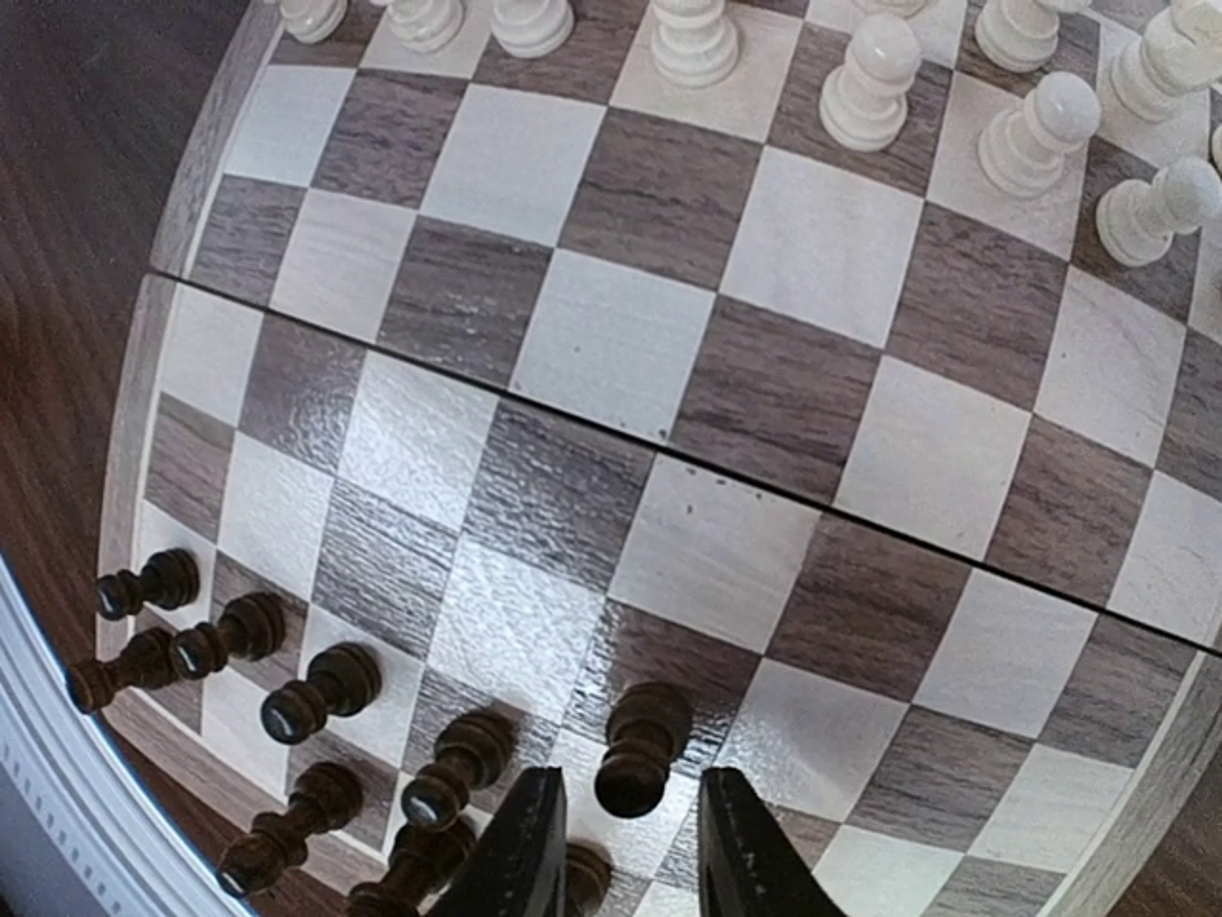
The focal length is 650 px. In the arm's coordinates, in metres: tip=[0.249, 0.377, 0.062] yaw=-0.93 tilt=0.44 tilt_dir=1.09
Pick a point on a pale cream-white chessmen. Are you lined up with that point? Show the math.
Pale cream-white chessmen: at (1138, 218)
Going straight down, the gripper lands at: (631, 800)
Offset right in the image ≈ 0.091 m
Offset up in the image ≈ 0.095 m
Image right, in the arm's axes = (cos(yaw), sin(yaw)) = (cos(-0.93), sin(-0.93)) = (0.598, -0.802)
Image up, in the arm's axes = (-sin(yaw), cos(yaw)) = (0.802, 0.598)
Move = offset right × image right + offset up × image up = 0.091 × (0.598, -0.802) + 0.095 × (0.802, 0.598) = (0.131, -0.016) m
Goal = tip + move = (0.249, 0.377) + (0.131, -0.016) = (0.380, 0.361) m
Distance to move = √(0.131² + (-0.016)²) = 0.132 m
Lined up (within 0.02 m)? 0.132 ≥ 0.02, so no
